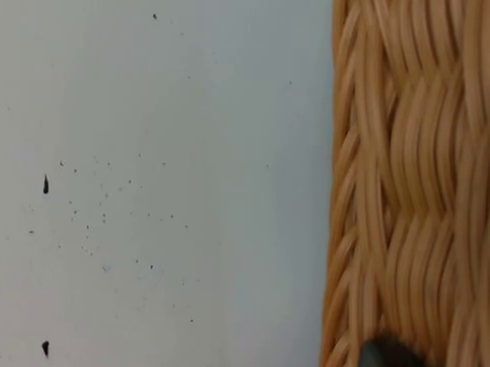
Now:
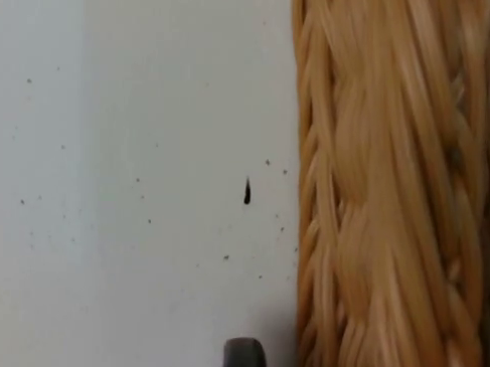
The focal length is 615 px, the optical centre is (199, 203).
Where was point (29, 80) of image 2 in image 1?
out of view
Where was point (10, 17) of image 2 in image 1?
out of view
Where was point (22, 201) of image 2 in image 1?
out of view
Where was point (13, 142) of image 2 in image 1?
out of view
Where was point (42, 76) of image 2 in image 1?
out of view
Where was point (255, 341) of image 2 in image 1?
on the gripper
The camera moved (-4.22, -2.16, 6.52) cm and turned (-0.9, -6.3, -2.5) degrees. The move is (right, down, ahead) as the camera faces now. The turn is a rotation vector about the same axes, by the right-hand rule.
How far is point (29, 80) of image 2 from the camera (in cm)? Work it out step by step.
In image 1: out of view, so can't triangulate
Depth by eye ≈ 13.3 cm
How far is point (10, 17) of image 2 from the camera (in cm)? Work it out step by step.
In image 1: out of view, so can't triangulate
Depth by eye ≈ 13.0 cm
